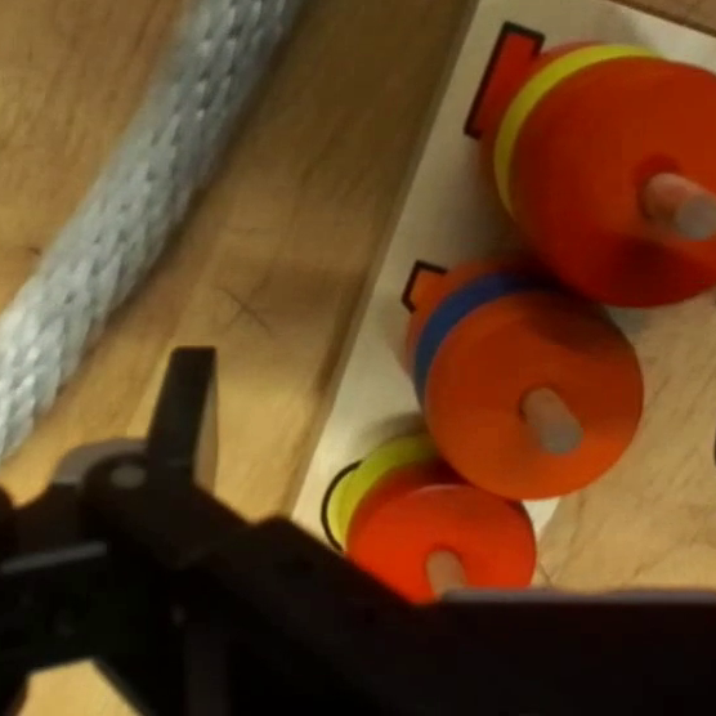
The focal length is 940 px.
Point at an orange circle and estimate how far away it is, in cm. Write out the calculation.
Pixel: (644, 119)
Edge pixels: (644, 59), (644, 305)
Apparent size = 305 - 59 = 246 px
True size ≈ 3.8 cm
Distance = focal length · true size / apparent size = 940 · 3.8 / 246 = 14.5 cm
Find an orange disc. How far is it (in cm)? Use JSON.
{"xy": [426, 514], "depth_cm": 17.9}
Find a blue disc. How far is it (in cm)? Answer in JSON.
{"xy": [495, 286], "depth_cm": 17.0}
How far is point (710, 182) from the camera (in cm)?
14.0
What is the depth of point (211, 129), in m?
0.174
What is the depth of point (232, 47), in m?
0.168
